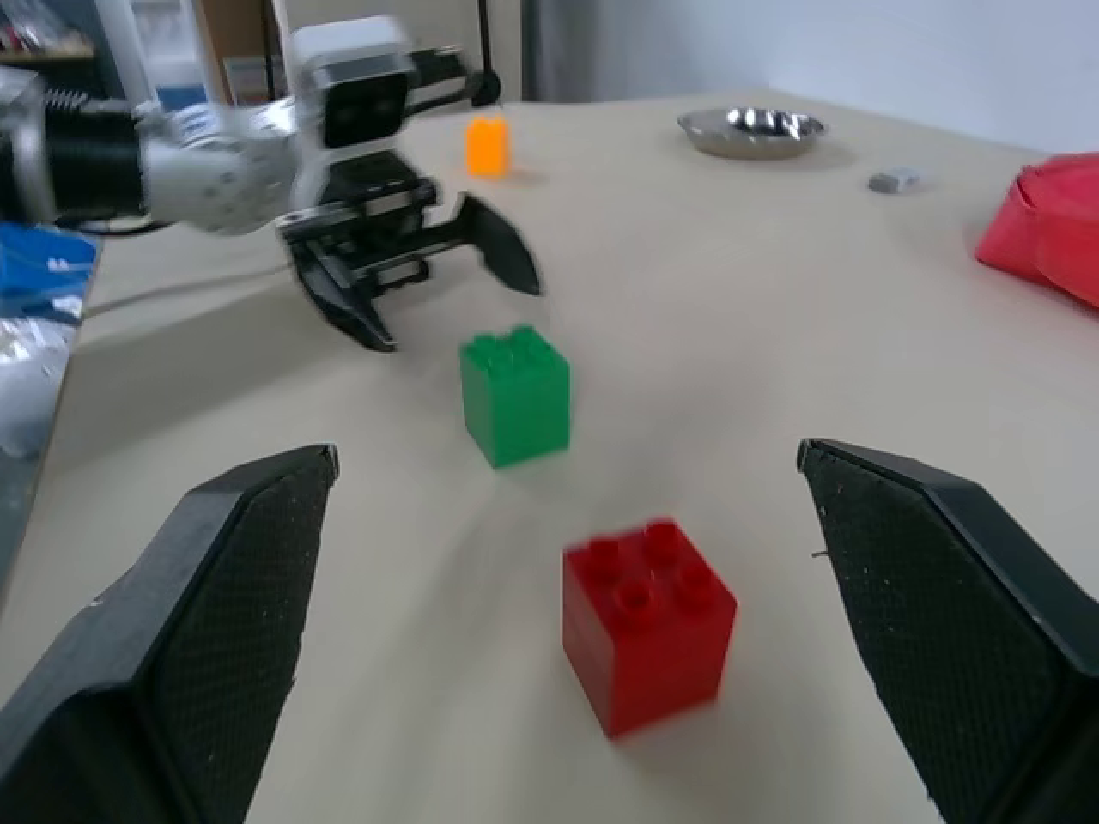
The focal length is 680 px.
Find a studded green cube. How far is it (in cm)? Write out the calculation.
Pixel: (512, 373)
Edges: (505, 335), (530, 458)
Size in the image = sqrt((530 - 505)^2 + (458 - 335)^2) = 126 px
Physical size ≈ 4.9 cm
Depth = focal length * physical size / size in the image = 680 * 4.9 / 126 = 26.4 cm
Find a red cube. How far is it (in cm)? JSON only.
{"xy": [649, 613], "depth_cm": 15.6}
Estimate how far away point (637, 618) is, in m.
0.15
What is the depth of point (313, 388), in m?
0.33
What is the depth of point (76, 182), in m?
0.32
